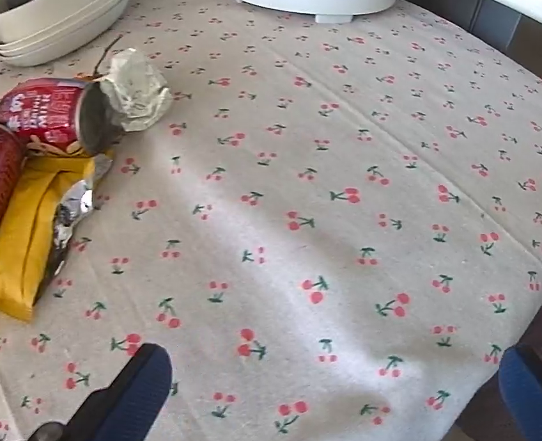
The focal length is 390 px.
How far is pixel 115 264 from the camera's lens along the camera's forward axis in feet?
0.713

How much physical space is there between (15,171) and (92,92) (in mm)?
77

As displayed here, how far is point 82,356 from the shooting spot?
18.5cm

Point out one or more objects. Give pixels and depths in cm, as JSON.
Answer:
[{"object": "yellow wrapper", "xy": [25, 244], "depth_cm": 20.4}]

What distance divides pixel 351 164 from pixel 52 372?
220 millimetres

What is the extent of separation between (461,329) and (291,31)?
12.77 inches

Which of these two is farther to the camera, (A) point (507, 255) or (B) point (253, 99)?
(B) point (253, 99)

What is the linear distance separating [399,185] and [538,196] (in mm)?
111

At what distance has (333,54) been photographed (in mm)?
344

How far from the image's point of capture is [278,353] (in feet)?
0.618

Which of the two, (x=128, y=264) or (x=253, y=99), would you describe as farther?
(x=253, y=99)

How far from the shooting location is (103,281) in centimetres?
21.1

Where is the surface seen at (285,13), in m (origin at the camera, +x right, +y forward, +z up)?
(0.009, 0.397, 0.231)

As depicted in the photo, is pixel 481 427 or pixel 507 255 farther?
pixel 481 427

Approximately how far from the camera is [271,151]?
10.11 inches

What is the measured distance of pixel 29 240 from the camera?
0.206 meters

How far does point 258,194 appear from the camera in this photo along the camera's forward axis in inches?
9.18

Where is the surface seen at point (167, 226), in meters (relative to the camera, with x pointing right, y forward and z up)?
(-0.063, 0.234, -0.003)
